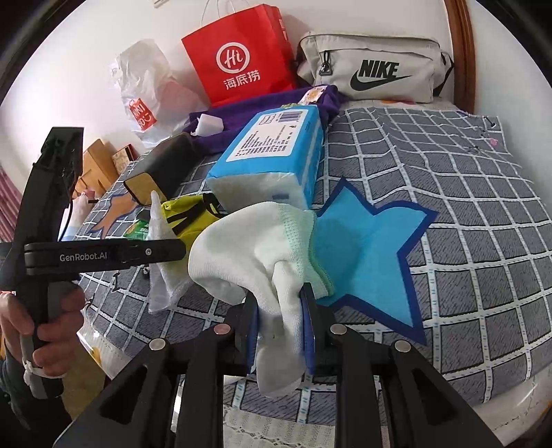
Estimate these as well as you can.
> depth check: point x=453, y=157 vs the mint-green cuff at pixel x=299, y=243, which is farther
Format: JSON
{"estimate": "point x=453, y=157"}
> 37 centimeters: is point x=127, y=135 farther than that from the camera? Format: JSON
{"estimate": true}
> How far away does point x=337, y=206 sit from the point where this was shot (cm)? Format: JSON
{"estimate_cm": 19.2}
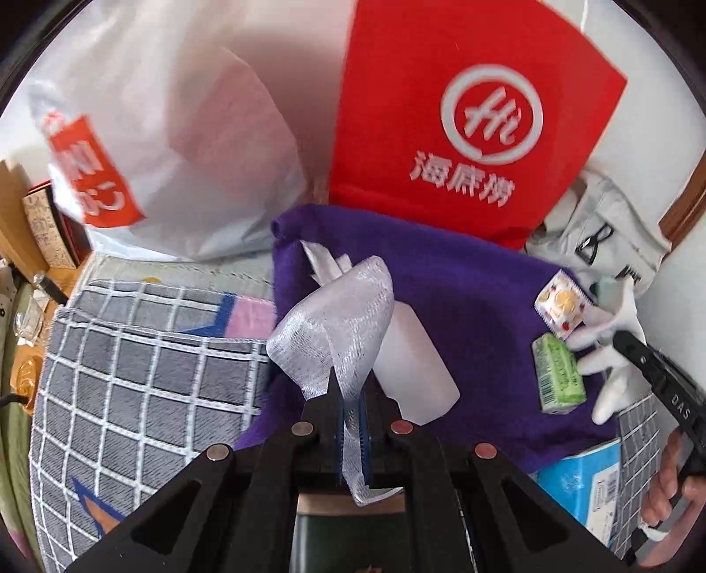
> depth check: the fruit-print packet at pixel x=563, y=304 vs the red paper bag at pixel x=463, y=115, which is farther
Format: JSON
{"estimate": "fruit-print packet"}
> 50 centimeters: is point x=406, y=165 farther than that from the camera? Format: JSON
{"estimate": false}
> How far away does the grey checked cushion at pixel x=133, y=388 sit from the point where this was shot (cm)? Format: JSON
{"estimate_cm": 15.6}
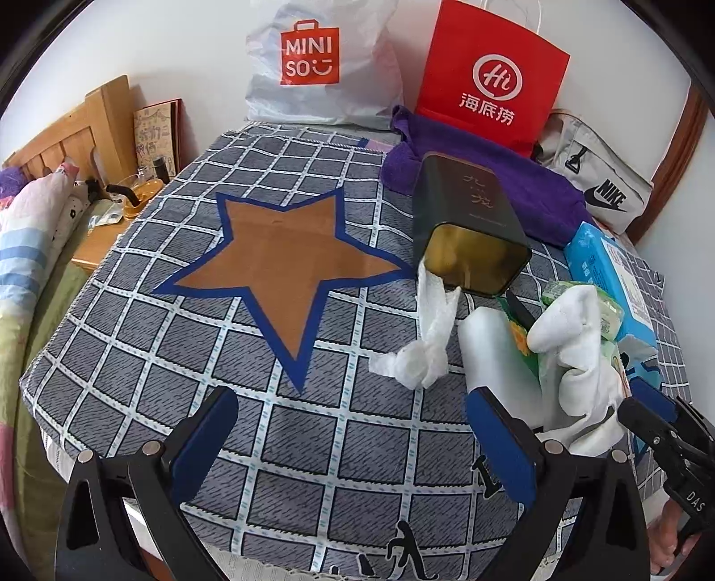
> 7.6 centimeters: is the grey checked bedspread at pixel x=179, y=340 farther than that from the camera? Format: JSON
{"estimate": true}
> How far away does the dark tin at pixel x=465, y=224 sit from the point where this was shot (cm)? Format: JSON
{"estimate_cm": 16.2}
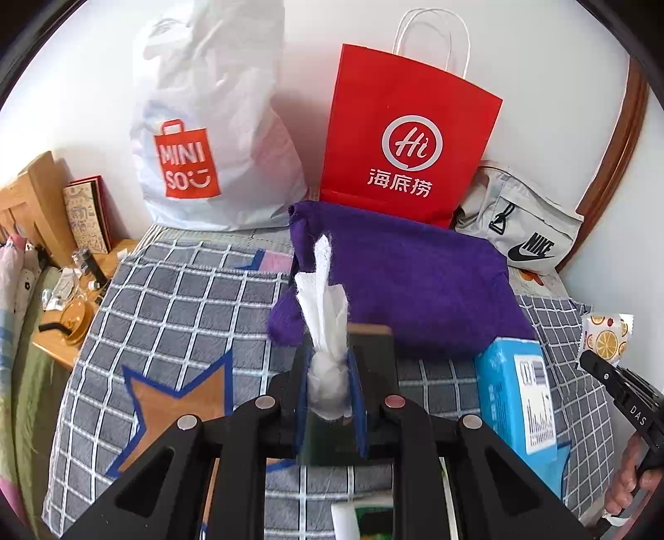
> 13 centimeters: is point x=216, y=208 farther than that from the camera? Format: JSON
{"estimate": true}
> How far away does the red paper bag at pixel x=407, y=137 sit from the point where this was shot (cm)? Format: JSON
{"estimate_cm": 28.4}
